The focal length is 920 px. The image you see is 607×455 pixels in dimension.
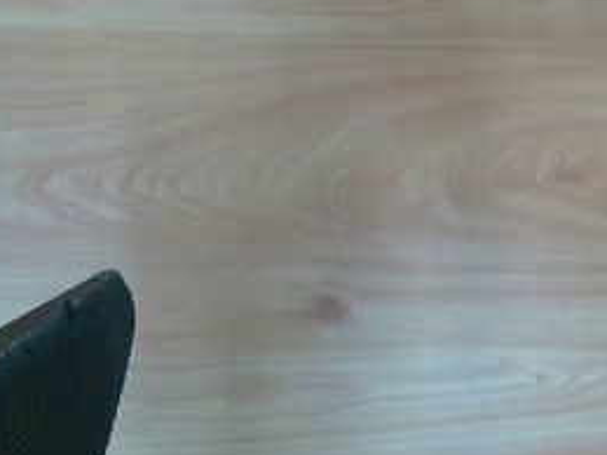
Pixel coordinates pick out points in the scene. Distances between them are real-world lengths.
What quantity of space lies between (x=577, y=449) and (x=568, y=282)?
0.074m

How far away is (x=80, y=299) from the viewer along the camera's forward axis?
136 mm

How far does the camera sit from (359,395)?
0.390 meters

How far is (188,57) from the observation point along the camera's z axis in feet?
1.273

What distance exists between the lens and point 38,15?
1.247ft

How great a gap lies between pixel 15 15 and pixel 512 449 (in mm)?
277

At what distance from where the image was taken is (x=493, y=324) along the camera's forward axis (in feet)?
1.315

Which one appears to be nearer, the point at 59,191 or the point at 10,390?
the point at 10,390

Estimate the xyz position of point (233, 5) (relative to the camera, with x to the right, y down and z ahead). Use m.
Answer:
(-0.030, -0.095, 0.392)

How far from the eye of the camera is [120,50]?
1.260 feet

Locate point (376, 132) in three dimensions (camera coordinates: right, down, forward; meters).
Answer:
(0.032, -0.042, 0.398)

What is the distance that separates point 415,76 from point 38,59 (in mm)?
158

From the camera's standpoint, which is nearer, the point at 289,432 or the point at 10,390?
the point at 10,390

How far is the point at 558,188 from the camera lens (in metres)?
0.410

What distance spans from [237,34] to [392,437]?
0.602 ft

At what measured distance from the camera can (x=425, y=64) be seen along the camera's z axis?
40.4 centimetres

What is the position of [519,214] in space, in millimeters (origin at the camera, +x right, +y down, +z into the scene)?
(97, -6, 406)

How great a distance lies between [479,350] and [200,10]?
0.621 ft

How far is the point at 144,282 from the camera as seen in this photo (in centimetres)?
38.0

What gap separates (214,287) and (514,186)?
0.459ft
